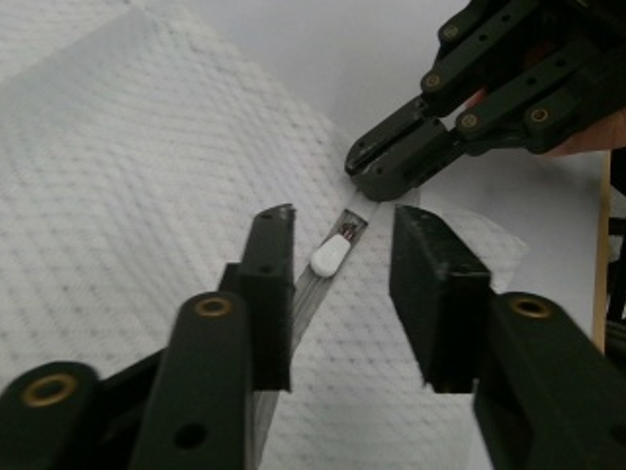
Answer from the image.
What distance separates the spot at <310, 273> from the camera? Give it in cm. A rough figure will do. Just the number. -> 16
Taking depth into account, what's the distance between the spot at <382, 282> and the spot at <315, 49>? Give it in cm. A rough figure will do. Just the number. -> 13
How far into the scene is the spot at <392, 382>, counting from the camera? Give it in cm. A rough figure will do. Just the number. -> 15
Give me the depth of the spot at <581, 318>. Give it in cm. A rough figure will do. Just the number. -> 21
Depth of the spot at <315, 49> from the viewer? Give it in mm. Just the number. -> 217
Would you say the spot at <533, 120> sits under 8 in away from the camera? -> yes
